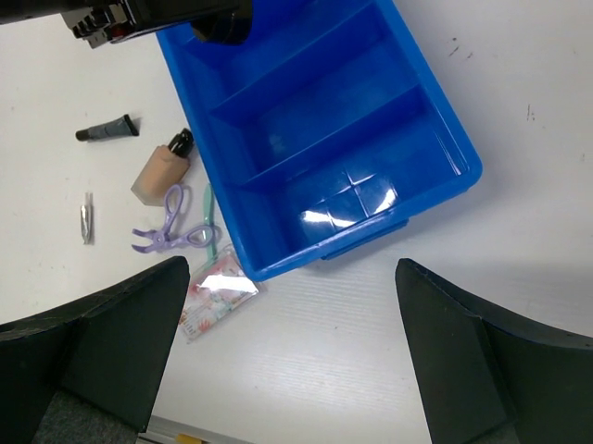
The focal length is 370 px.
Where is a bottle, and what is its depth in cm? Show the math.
Pixel: (168, 166)
Opposite edges: (151, 157), (182, 177)
Size in the image = sqrt((182 - 151)**2 + (177 - 157)**2) = 37 px
Real size ~ 4.0 cm
Distance = focal length * real size / size in the image = 370 * 4.0 / 37 = 40.0 cm
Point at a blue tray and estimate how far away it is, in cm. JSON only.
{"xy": [309, 180], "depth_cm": 37.1}
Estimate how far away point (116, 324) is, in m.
0.094
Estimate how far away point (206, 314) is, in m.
0.400
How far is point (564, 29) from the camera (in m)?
0.297
